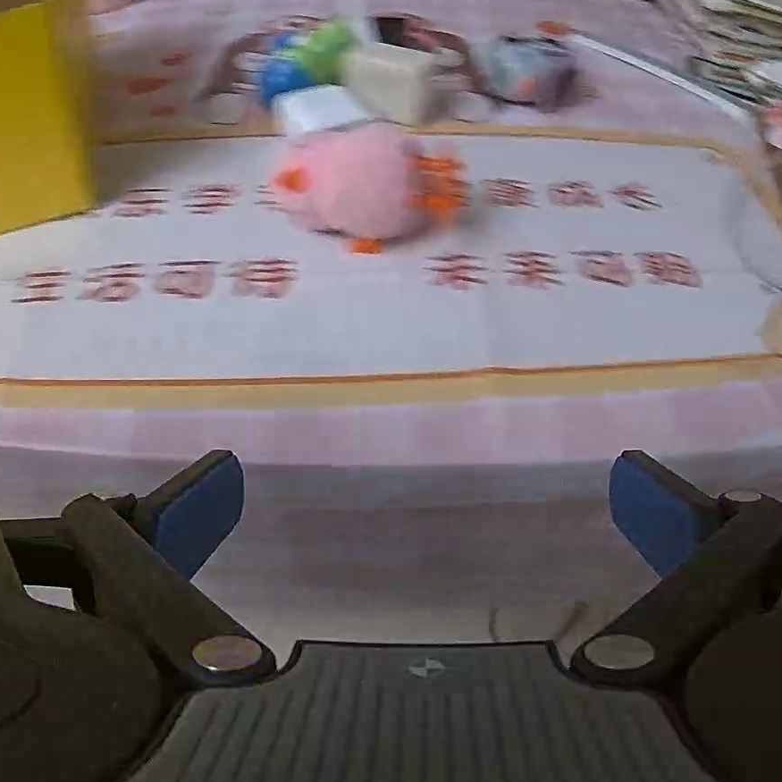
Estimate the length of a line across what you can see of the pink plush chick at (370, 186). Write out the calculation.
Real size ~ 6.9 cm
Opposite edges: (282, 205), (423, 176)
Apparent size = sqrt((423 - 282)**2 + (205 - 176)**2) = 144 px
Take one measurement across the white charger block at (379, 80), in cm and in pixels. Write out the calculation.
Real size ~ 6.2 cm
Opposite edges: (341, 72), (436, 93)
Apparent size = sqrt((436 - 341)**2 + (93 - 72)**2) = 97 px
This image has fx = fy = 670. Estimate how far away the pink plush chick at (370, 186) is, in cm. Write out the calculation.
Depth = focal length * real size / apparent size = 670 * 6.9 / 144 = 32.1 cm
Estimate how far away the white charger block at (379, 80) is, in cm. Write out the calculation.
Depth = focal length * real size / apparent size = 670 * 6.2 / 97 = 42.8 cm
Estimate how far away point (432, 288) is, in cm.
30.5
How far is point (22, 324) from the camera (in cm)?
26.7
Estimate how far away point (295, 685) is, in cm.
5.2
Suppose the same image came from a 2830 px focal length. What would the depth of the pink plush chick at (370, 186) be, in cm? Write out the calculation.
Depth = focal length * real size / apparent size = 2830 * 6.9 / 144 = 135.6 cm
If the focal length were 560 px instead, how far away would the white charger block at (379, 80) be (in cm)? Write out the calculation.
Depth = focal length * real size / apparent size = 560 * 6.2 / 97 = 35.8 cm
